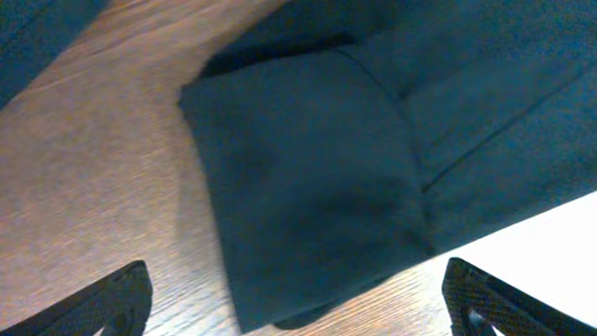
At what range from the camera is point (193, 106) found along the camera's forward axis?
15.3 cm

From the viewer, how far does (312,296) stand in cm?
14.7

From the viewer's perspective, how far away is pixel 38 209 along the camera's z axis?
0.162m

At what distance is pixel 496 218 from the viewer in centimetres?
18.3

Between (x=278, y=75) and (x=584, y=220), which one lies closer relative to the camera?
(x=278, y=75)

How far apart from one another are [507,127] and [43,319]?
22.0 cm

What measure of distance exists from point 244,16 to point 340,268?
0.465ft

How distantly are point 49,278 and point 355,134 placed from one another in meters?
0.186

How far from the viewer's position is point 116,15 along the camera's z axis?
157 mm

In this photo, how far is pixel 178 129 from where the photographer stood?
0.542ft

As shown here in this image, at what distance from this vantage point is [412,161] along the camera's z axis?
175 millimetres

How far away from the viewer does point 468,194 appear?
180mm

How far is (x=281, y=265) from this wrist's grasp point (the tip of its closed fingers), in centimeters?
5.9

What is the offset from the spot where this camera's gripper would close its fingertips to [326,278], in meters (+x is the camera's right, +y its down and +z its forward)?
(0.015, 0.020, 0.054)

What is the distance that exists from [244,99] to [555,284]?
227 millimetres

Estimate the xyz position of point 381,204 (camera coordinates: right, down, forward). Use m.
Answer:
(0.044, 0.019, 0.161)

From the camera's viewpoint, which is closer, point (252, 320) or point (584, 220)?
point (252, 320)

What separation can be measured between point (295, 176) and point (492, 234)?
131 millimetres

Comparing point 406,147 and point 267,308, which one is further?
point 406,147

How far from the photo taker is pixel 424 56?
0.172 metres

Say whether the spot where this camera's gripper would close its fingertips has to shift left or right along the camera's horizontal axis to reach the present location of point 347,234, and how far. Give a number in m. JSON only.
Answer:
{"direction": "right", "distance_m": 0.026}

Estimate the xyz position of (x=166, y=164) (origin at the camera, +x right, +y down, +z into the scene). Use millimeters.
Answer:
(-73, -2, 166)

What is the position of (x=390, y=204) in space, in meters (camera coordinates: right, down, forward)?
(0.049, 0.020, 0.163)

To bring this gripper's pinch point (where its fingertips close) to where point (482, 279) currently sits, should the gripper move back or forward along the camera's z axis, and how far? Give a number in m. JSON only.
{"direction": "back", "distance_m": 0.018}

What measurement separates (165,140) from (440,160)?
0.514 ft
